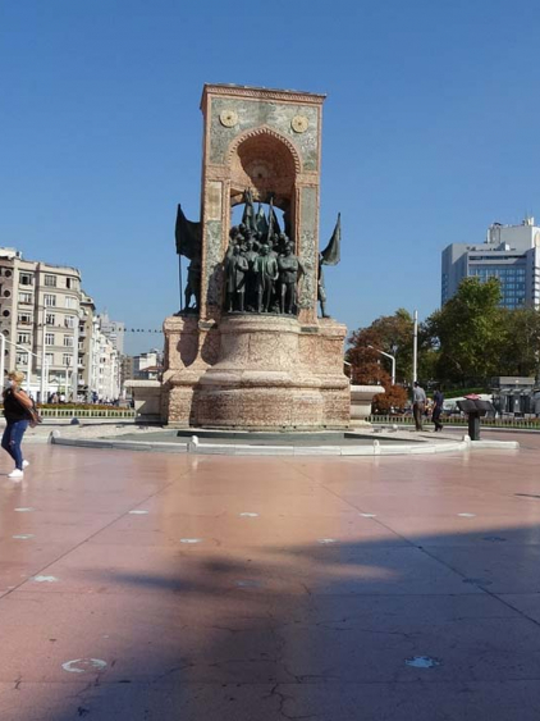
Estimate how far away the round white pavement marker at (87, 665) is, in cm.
439.8
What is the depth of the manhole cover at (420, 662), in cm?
458.2
